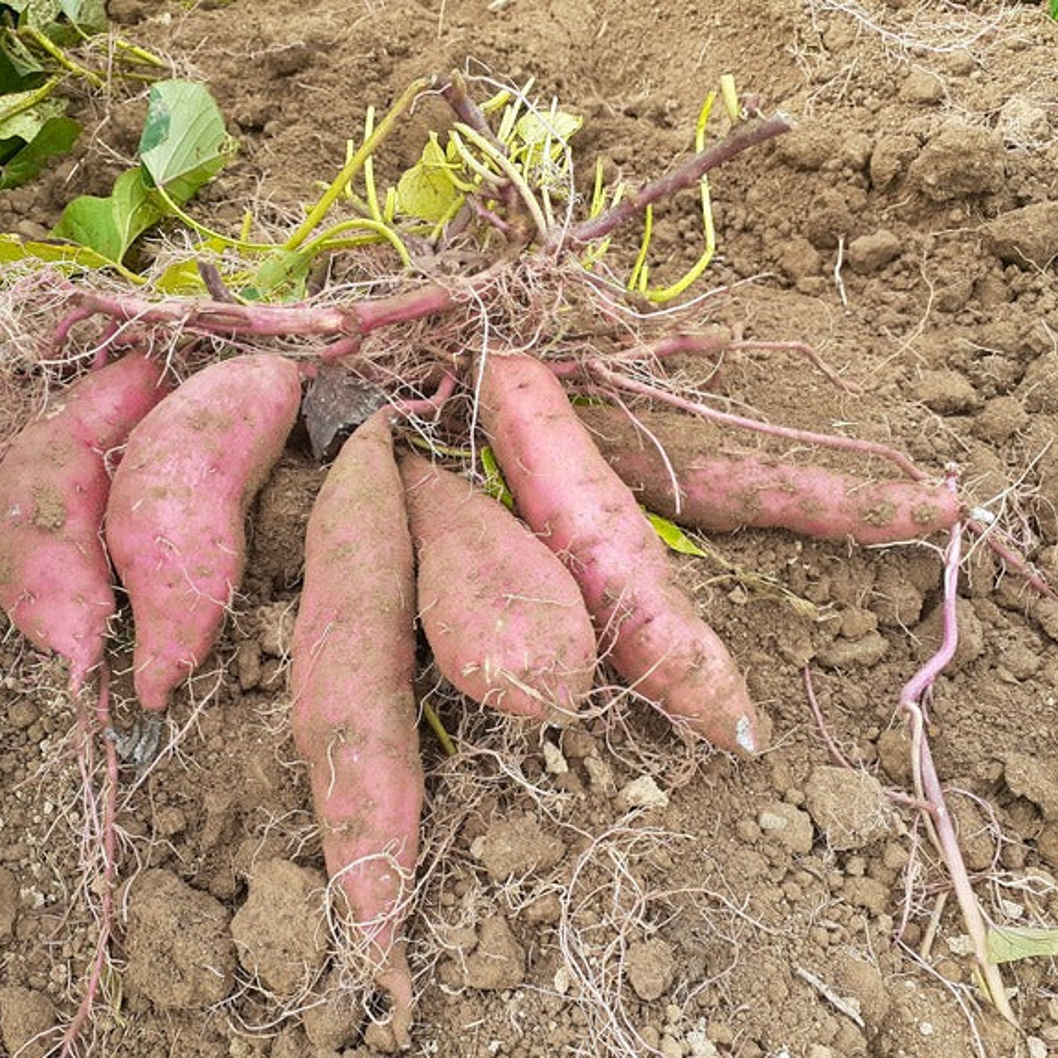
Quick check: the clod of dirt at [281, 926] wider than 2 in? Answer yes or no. no
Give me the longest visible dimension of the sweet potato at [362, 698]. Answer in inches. Roughly 9.2 in.
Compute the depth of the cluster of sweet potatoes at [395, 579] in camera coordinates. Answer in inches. It's 23.2 in away.
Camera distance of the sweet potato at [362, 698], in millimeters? Maybe 560 mm.
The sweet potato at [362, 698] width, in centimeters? Somewhere near 4.5 cm.
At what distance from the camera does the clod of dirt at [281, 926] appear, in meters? Its depth is about 0.545 m.
